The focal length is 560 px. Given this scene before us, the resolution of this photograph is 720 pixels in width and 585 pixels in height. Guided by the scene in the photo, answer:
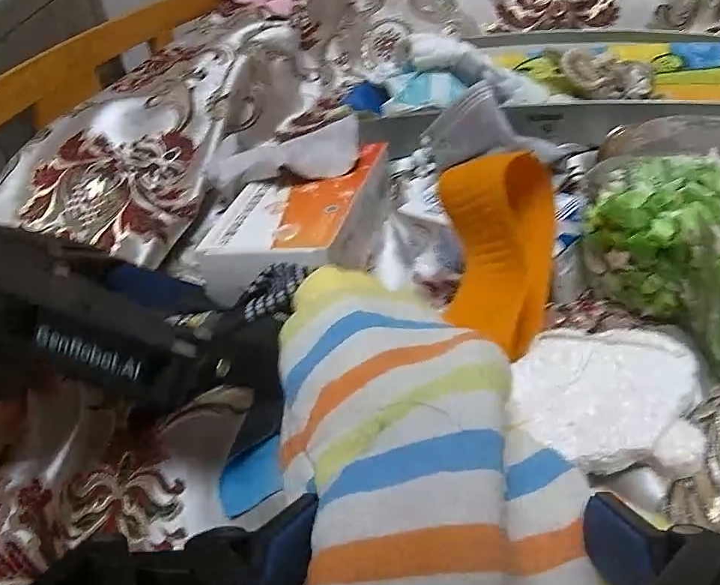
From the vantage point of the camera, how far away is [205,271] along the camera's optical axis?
29.7 cm

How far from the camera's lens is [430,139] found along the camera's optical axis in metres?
0.37

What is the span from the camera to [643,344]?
0.18m

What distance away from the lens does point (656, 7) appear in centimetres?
53.9

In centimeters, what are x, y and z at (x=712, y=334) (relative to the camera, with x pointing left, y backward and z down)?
(-14.6, -19.8, 1.4)

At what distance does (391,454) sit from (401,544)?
0.085ft

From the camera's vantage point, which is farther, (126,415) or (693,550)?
(126,415)

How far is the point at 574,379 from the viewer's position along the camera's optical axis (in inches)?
7.40

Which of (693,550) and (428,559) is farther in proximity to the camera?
(428,559)

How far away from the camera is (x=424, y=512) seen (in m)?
0.11

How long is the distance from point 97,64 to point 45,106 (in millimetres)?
115

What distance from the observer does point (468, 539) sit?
0.10 m

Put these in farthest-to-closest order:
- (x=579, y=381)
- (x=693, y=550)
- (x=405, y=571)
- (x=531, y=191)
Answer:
(x=531, y=191) → (x=579, y=381) → (x=405, y=571) → (x=693, y=550)

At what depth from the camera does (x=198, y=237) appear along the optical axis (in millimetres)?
379

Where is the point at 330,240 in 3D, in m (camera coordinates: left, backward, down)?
(0.015, -0.270, -0.025)

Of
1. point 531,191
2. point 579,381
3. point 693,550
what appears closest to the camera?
point 693,550

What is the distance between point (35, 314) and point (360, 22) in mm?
619

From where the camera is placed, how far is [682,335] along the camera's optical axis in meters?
0.22

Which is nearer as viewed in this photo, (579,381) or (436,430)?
(436,430)

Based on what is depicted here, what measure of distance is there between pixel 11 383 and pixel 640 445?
0.23 meters

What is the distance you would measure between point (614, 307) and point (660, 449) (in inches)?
4.17

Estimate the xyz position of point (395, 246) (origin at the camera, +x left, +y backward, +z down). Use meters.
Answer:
(-0.020, -0.317, -0.026)

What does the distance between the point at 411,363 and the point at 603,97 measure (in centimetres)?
31.7
